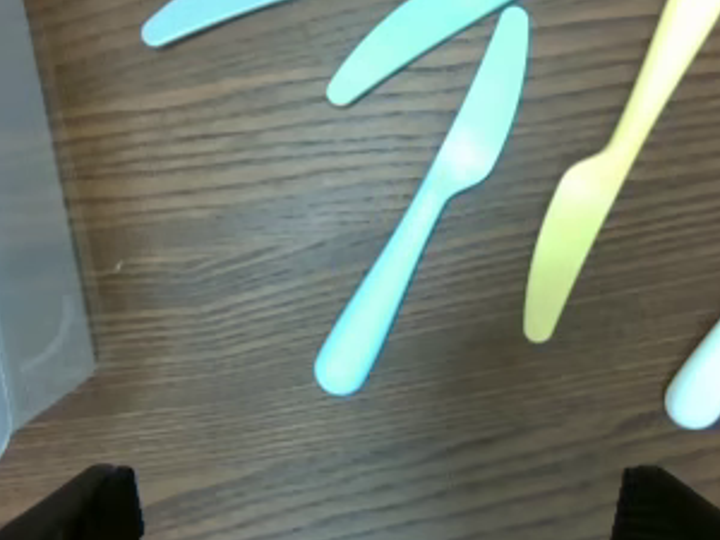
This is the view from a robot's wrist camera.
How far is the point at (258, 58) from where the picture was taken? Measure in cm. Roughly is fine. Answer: 32
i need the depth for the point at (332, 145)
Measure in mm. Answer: 322
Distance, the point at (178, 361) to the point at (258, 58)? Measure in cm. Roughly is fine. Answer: 13
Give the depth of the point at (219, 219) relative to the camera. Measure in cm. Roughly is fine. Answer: 33
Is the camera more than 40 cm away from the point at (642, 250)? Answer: no
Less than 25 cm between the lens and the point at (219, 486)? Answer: no
